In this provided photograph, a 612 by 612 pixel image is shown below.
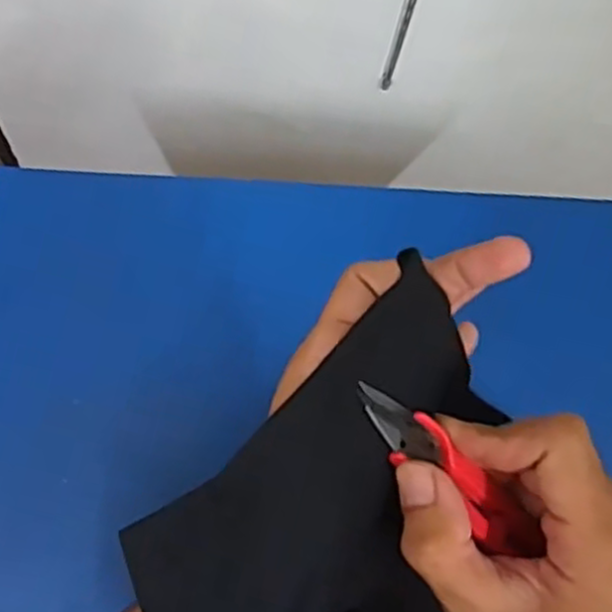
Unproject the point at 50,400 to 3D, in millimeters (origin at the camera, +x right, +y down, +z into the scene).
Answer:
(-274, 101, 741)

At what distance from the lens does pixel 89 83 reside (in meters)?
1.19

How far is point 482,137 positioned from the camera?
1.31 metres

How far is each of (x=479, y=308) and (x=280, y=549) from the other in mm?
568

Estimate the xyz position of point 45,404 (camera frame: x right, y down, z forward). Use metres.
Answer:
(-0.279, 0.105, 0.738)

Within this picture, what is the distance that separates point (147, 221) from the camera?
0.81 m

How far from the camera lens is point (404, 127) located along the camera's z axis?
4.323ft

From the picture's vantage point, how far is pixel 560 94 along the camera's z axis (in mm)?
1226

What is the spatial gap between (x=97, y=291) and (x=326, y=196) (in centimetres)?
28.0

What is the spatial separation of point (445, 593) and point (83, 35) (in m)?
1.07

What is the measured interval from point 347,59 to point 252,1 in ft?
0.57

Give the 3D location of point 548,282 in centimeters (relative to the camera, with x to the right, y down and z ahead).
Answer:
(23.5, -2.0, 79.0)

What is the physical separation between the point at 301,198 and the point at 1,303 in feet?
1.15

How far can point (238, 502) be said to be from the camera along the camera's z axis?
10.17 inches

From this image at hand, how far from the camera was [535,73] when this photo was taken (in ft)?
3.90

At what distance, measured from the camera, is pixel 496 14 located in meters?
1.08

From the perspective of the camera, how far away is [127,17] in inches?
41.89
